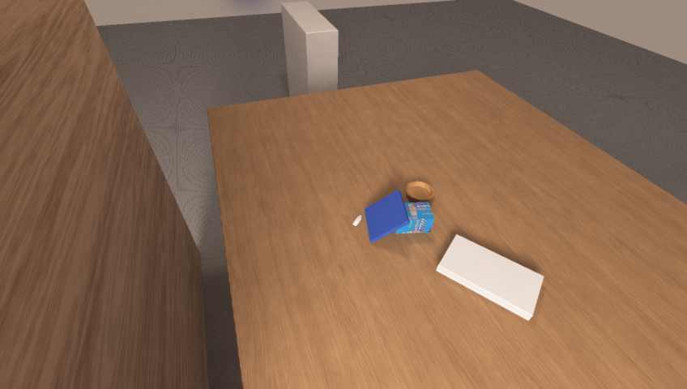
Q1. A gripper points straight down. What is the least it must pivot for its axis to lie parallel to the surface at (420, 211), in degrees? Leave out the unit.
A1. 90

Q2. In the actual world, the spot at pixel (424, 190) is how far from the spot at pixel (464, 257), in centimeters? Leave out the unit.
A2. 22.0

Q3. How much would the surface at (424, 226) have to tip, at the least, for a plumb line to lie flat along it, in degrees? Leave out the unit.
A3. 0

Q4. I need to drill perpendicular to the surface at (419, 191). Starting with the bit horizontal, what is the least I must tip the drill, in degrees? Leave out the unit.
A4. 90

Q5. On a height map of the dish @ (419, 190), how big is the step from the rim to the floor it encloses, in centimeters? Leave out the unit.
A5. 1.2

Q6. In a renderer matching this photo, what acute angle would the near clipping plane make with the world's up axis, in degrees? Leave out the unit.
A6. 44

